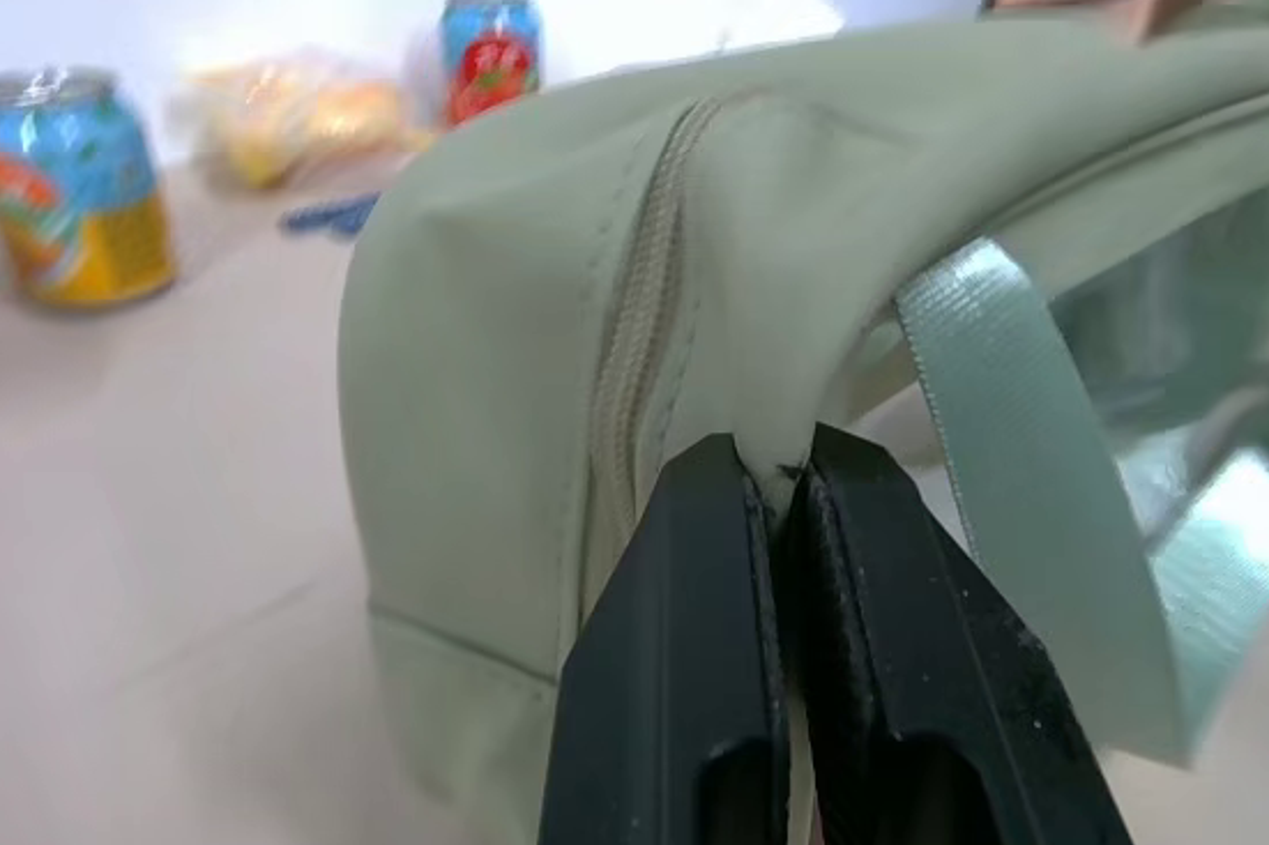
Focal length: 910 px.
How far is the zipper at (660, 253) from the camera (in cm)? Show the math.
Real size ≈ 5.3 cm
Opposite edges: (601, 514), (695, 103)
Size in pixels = √((695 - 601)² + (514 - 103)²) = 422 px
Distance = focal length × real size / size in pixels = 910 × 5.3 / 422 = 11.4 cm
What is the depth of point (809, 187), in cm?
10.3
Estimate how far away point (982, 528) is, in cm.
10.2
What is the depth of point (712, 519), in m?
0.075
